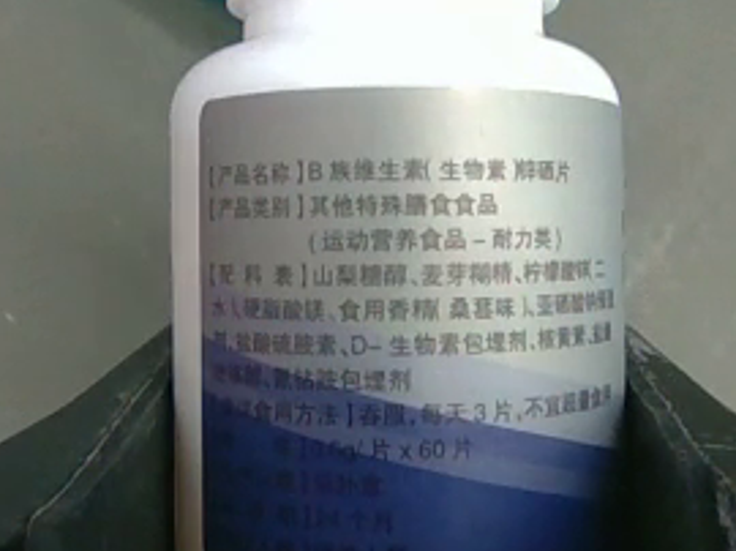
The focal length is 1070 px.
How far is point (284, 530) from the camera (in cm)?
9.9
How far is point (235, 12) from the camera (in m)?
0.116
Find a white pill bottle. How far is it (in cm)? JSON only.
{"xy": [396, 162], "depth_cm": 9.7}
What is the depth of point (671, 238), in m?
0.235
